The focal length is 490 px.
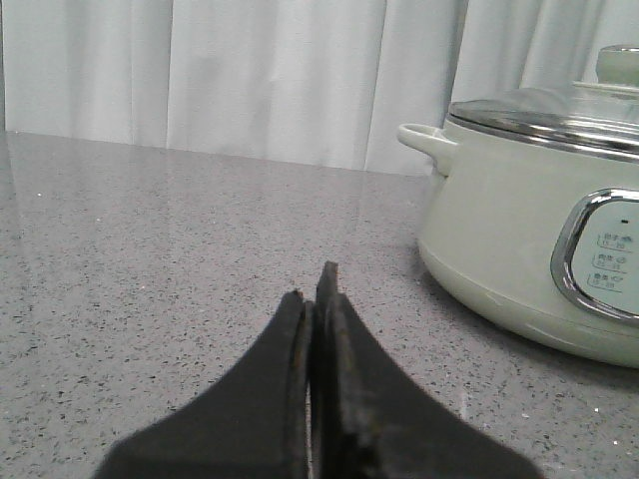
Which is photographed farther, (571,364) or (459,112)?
(459,112)

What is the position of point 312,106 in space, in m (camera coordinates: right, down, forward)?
(-0.013, -0.176, 0.774)

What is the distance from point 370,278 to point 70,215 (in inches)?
11.82

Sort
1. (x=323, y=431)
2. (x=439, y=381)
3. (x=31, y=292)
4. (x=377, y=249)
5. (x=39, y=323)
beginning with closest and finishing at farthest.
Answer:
1. (x=323, y=431)
2. (x=439, y=381)
3. (x=39, y=323)
4. (x=31, y=292)
5. (x=377, y=249)

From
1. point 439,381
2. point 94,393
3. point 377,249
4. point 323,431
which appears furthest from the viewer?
point 377,249

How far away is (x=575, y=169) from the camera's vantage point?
274 mm

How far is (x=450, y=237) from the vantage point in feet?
1.136

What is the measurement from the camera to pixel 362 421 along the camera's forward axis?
66 mm

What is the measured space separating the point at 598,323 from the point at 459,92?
0.523 metres

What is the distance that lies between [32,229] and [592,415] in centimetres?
44.6

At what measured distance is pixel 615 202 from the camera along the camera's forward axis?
0.264m

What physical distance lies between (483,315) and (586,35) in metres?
0.596

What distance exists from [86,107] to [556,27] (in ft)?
2.369

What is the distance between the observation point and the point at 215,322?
31.6 cm

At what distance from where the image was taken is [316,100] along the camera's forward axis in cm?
77.1

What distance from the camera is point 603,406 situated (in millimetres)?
268

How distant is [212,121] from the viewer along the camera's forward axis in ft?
2.567

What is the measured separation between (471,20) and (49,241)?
2.005ft

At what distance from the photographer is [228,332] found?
30.6cm

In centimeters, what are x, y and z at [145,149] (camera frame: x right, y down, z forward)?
(-27.8, -10.8, 78.1)

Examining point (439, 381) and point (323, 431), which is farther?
point (439, 381)

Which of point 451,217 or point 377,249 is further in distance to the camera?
point 377,249

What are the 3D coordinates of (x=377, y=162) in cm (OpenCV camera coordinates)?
(9.3, -9.0, 79.4)
